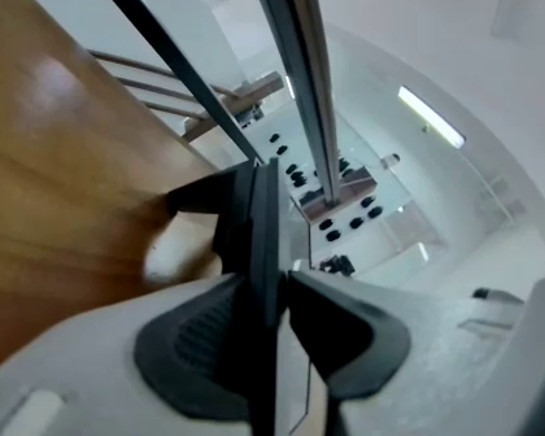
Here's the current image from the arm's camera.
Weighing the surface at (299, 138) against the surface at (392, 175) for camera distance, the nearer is the surface at (392, 175).
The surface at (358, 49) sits 5.1 ft from the camera.
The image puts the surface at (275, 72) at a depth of 5.5 ft.
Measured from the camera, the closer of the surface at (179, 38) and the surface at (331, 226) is the surface at (179, 38).
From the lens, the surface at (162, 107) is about 4.8 ft away.
